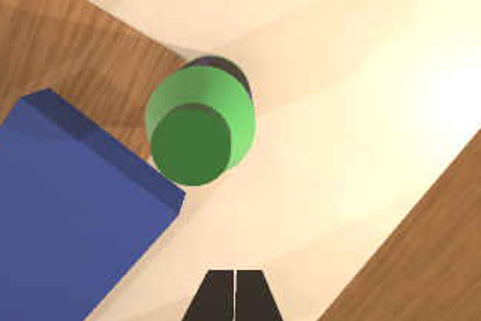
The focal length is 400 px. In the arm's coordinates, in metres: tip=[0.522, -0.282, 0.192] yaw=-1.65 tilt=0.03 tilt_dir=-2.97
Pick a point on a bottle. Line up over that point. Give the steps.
Bottle: pixel (197, 128)
Going straight down, the gripper lands at: (238, 135)
Error right in the picture ≈ -0.015 m
Error up in the picture ≈ 0.036 m
Picture right, in the arm's axes = (cos(yaw), sin(yaw)) = (cos(-1.65), sin(-1.65)) = (-0.079, -0.997)
Picture up, in the arm's axes = (-sin(yaw), cos(yaw)) = (0.997, -0.079)
Move = error right × picture right + error up × picture up = -0.015 × (-0.079, -0.997) + 0.036 × (0.997, -0.079) = (0.037, 0.012) m
New position = tip + move = (0.522, -0.282) + (0.037, 0.012) = (0.559, -0.270) m
Length of the move = √(0.037² + 0.012²) = 0.039 m
Lined up to begin with (within 0.02 m)? 0.039 ≥ 0.02, so no
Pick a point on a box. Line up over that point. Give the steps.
Box: pixel (36, 234)
Going straight down, the gripper lands at: (238, 135)
Error right in the picture ≈ -0.129 m
Error up in the picture ≈ -0.056 m
Picture right, in the arm's axes = (cos(yaw), sin(yaw)) = (cos(-1.65), sin(-1.65)) = (-0.079, -0.997)
Picture up, in the arm's axes = (-sin(yaw), cos(yaw)) = (0.997, -0.079)
Move = error right × picture right + error up × picture up = -0.129 × (-0.079, -0.997) + (-0.056) × (0.997, -0.079) = (-0.046, 0.133) m
New position = tip + move = (0.522, -0.282) + (-0.046, 0.133) = (0.476, -0.149) m
Length of the move = √((-0.046)² + 0.133²) = 0.141 m
Lined up to begin with (within 0.02 m)? 0.141 ≥ 0.02, so no
